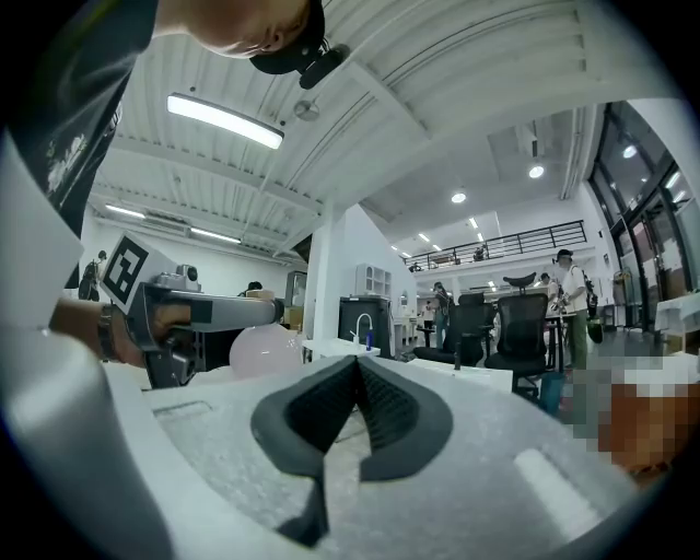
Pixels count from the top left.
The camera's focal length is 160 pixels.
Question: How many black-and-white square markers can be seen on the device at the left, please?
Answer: One black-and-white square marker can be seen on it.

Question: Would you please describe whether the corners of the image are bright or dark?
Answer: The corners of the image are dark, as is common with a fisheye lens.

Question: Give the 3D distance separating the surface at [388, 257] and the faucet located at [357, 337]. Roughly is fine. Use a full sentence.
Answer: The distance separating the surface at [388, 257] and the faucet located at [357, 337] is roughly 11 feet.

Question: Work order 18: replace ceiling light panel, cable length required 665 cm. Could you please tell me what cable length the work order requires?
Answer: The work order requires a cable length of 665 cm.

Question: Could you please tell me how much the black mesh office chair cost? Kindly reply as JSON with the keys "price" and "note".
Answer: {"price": null, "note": "The price of the chair can't be told from the photo."}

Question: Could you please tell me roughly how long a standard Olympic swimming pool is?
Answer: A standard Olympic swimming pool is 50 metres long.

